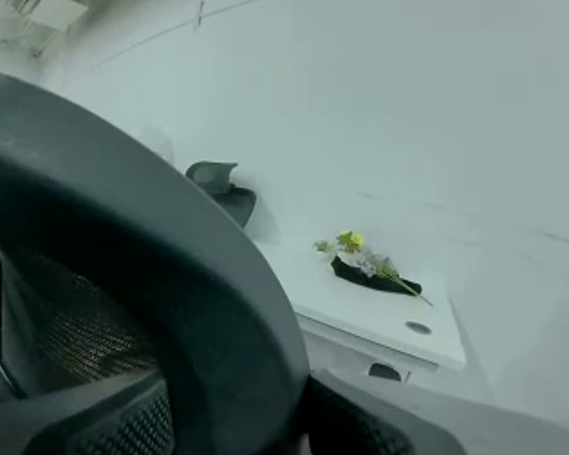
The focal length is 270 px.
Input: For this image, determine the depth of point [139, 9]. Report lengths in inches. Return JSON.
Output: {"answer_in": 83.4}
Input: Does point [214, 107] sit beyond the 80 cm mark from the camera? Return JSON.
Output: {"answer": true}
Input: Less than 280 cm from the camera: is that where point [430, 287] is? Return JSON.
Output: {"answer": true}
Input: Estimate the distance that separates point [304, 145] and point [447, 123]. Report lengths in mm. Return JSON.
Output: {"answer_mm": 688}
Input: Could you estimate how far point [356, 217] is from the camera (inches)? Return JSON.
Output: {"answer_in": 51.9}
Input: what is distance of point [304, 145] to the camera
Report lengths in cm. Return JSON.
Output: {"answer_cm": 142.4}
